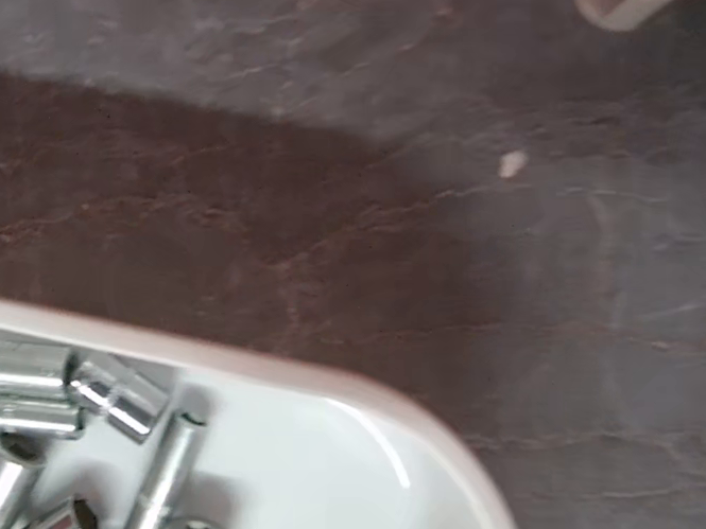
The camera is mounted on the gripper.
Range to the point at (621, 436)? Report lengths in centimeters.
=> 21.5 centimeters
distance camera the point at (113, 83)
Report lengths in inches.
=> 8.2 inches
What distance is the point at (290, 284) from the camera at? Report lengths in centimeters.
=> 21.1 centimeters
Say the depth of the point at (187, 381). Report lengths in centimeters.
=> 21.0 centimeters
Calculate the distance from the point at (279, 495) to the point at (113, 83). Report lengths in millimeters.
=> 126 millimeters
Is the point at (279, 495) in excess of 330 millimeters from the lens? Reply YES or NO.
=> NO
